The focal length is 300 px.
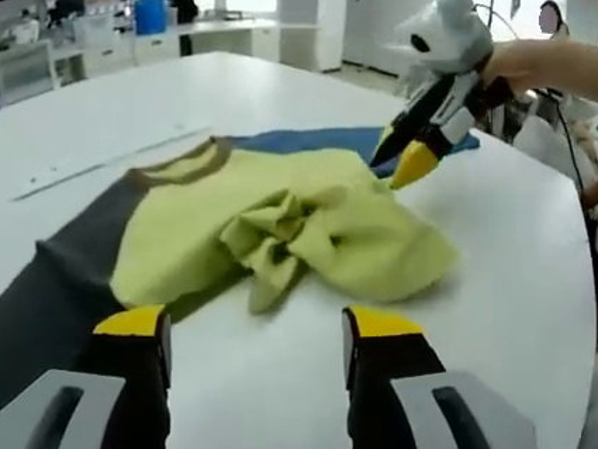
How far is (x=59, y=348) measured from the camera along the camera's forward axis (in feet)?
0.457

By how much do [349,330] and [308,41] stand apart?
439.6 cm

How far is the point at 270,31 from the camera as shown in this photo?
103.25 inches

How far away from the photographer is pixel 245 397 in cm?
15.1

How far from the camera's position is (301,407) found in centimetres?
15.0

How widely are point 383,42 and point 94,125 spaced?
4.954 metres

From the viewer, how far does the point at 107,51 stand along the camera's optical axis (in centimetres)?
154.0

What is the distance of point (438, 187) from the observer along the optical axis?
344 mm

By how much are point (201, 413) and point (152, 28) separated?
2.692 metres

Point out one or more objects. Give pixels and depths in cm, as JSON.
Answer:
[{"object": "grey-and-blue template", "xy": [27, 324], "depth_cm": 14.1}, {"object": "crumpled yellow garment", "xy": [279, 234], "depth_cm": 21.3}]

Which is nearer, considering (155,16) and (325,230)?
(325,230)

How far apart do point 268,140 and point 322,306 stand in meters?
0.257

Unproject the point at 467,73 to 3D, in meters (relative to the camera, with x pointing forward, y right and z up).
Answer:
(0.224, 0.166, 0.132)

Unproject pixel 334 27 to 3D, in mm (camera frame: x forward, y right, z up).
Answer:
(3776, 631, 2908)

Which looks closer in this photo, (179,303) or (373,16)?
(179,303)

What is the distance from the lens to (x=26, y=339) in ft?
0.435

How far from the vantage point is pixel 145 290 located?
181 millimetres
